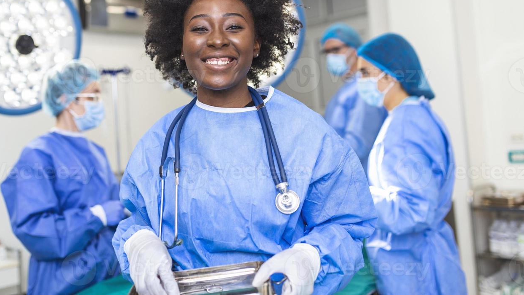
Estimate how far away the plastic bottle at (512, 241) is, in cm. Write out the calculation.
Endpoints: (514, 220), (511, 257)
Real size ≈ 22.9 cm
Apparent size = sqrt((514 - 511)^2 + (257 - 220)^2) = 37 px
Focal length ≈ 500 px
Distance from the camera = focal length * real size / apparent size = 500 * 22.9 / 37 = 309.5 cm
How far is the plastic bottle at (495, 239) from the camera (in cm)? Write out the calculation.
Endpoints: (497, 219), (493, 253)
Real size ≈ 21.6 cm
Apparent size = sqrt((497 - 493)^2 + (253 - 219)^2) = 34 px
Distance from the camera = focal length * real size / apparent size = 500 * 21.6 / 34 = 317.6 cm
